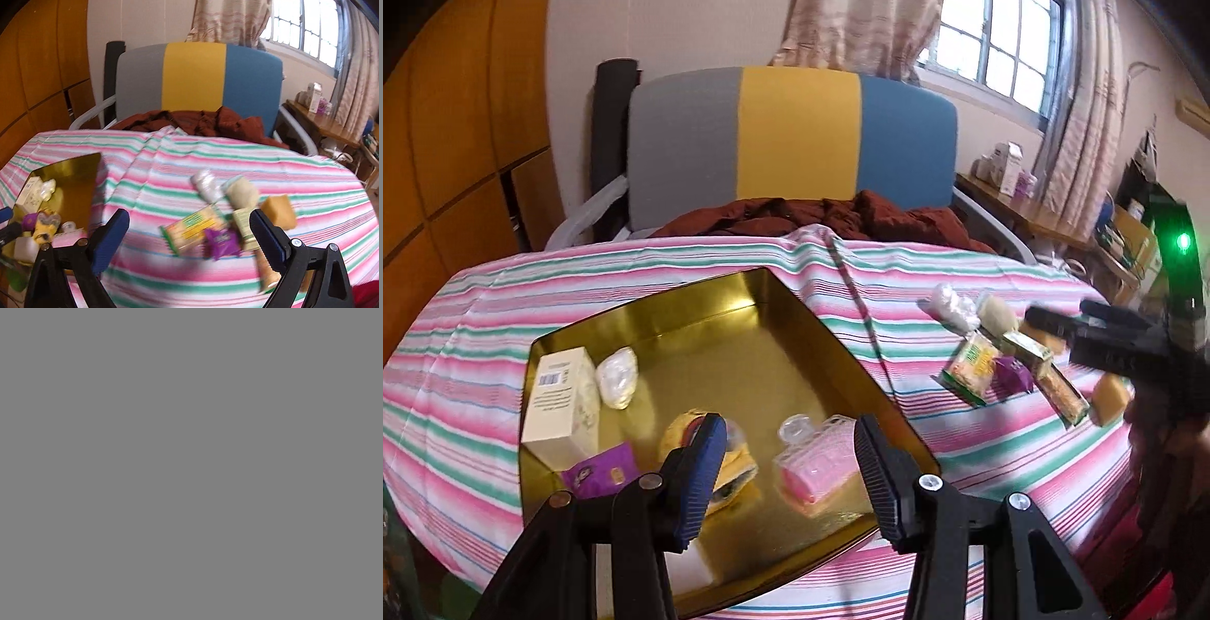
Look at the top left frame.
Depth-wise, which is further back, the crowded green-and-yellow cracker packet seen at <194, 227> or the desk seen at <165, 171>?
The desk
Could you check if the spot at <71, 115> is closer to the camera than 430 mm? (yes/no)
No
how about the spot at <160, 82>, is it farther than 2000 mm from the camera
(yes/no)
No
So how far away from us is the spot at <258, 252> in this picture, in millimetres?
191 mm
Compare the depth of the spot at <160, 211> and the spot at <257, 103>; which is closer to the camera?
The spot at <160, 211>
